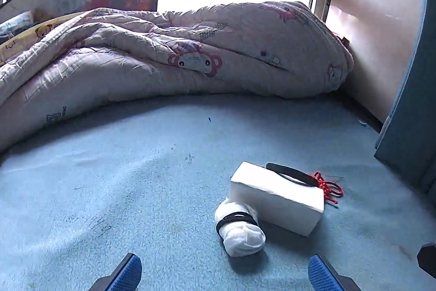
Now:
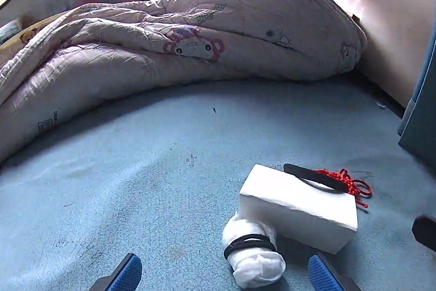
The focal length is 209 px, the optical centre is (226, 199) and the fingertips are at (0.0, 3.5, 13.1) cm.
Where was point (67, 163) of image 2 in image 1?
[74, 154]
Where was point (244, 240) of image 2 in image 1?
[233, 216]
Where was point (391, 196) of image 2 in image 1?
[362, 198]
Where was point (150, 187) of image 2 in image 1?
[154, 177]
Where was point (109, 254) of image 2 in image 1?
[117, 228]
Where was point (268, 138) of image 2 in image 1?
[255, 145]
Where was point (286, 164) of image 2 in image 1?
[268, 163]
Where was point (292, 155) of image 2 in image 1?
[275, 157]
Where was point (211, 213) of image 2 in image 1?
[206, 199]
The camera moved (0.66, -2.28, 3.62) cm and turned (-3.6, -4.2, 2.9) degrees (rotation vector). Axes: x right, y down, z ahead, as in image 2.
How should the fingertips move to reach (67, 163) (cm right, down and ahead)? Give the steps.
In image 1: (74, 154)
Lens distortion: too large to triangulate
Depth by eye ≈ 20.5 cm
Right of the camera ≈ -20.2 cm
Down from the camera ≈ -4.6 cm
From the fingertips = (right, down, depth) − fingertips = (-20.2, -4.6, 20.5) − (0.0, 3.5, 13.1) = (-20.2, -8.1, 7.4) cm
Between the fingers? no
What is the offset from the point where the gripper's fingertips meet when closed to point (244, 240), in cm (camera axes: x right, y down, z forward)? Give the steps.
In image 1: (233, 216)
Lens distortion: small
With the camera's turn undone = (233, 216) rotated by (3.6, 4.2, -2.9) degrees = (249, 202)
Disparity in y = 202 − 240 = -38 px
Pixels from centre = 202 − 199 = 3 px
Depth = (focal length × move down − pixels from centre × move ahead) ÷ disparity = (209 × (-2.28) − 3 × 3.62) ÷ (-38) = (-476.52 − 10.86) ÷ (-38) = -487.38 ÷ (-38) = 12.8 cm
Right of the camera = (x − centre x) × depth ÷ focal length = (244 − 226) × 12.8 ÷ 209 = 1.1 cm
Down from the camera = (y − centre y) × depth ÷ focal length = (240 − 199) × 12.8 ÷ 209 = 2.5 cm
From the fingertips = (right, down, depth) − fingertips = (1.1, 2.5, 12.8) − (0.0, 3.5, 13.1) = (1.1, -1.0, -0.3) cm
Between the fingers? yes
